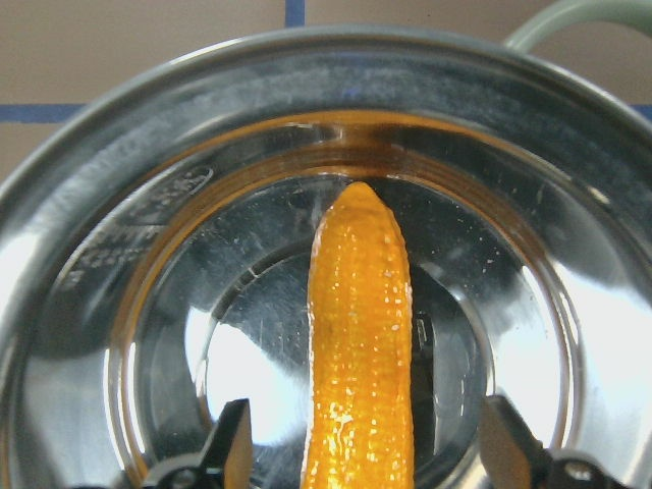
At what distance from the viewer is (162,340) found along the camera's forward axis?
20.5cm

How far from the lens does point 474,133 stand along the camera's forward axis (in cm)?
13.1

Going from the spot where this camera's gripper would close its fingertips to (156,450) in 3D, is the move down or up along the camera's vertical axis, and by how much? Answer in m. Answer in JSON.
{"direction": "down", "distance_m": 0.030}

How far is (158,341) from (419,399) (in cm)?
11.9

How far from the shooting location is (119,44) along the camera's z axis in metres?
0.241

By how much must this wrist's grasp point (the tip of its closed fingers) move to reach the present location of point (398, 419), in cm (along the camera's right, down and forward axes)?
(1.4, 0.5, 1.2)

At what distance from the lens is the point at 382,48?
0.118m

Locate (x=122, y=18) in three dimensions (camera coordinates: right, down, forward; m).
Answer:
(-0.107, -0.114, 0.240)

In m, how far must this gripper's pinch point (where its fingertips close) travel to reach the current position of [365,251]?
0.057

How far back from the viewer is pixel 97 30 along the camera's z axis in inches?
9.46

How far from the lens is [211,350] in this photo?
0.215 m

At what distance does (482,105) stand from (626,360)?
116mm

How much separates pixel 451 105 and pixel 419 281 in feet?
0.343

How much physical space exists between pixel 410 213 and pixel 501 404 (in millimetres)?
93

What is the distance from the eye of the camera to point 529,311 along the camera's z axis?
0.201m

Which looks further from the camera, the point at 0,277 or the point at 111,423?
the point at 111,423

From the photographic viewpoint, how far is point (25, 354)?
0.146 m

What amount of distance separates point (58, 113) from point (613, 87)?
287 mm

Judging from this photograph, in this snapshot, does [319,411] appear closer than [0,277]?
No

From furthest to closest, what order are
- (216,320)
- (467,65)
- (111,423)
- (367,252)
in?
1. (216,320)
2. (111,423)
3. (367,252)
4. (467,65)

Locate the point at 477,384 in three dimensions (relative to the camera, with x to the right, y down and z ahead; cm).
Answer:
(6.6, 6.6, 21.5)

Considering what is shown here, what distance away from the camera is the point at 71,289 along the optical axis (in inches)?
6.01

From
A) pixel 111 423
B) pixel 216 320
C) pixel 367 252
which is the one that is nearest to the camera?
pixel 367 252

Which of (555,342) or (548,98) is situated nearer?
(548,98)

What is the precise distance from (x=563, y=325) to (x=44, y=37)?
0.934ft

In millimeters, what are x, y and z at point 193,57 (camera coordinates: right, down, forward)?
(-34, -45, 115)

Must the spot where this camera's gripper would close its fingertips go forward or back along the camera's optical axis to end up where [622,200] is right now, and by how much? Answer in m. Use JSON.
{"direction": "back", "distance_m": 0.029}
